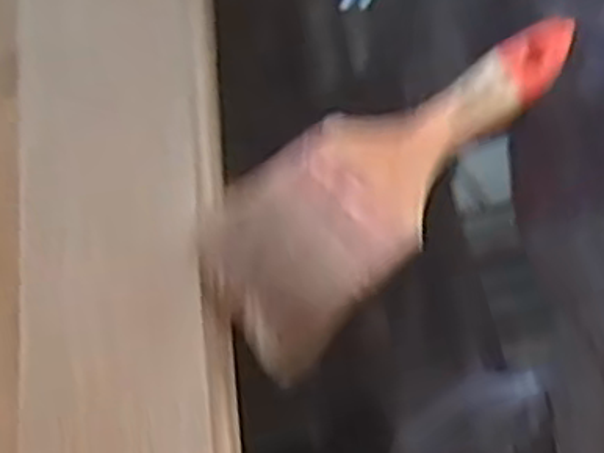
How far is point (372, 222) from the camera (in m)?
0.408
